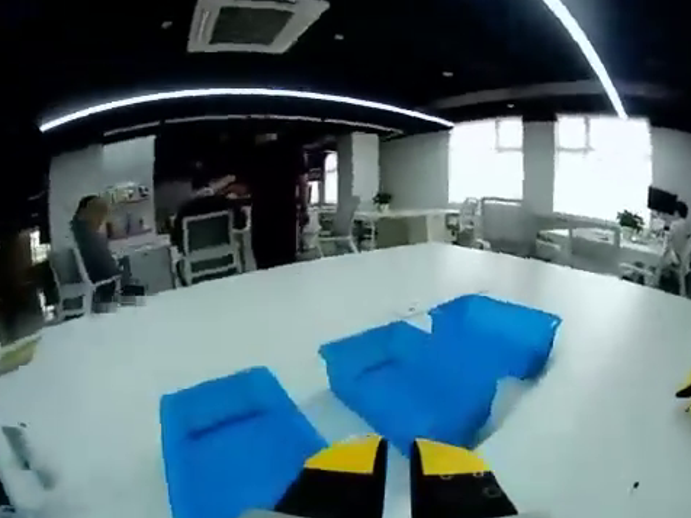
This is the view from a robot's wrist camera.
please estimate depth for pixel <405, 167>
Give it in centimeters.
571 centimetres
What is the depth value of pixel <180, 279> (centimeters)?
260 centimetres
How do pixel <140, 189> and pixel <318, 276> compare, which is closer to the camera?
pixel <318, 276>
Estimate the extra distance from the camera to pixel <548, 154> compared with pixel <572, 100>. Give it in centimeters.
70 centimetres
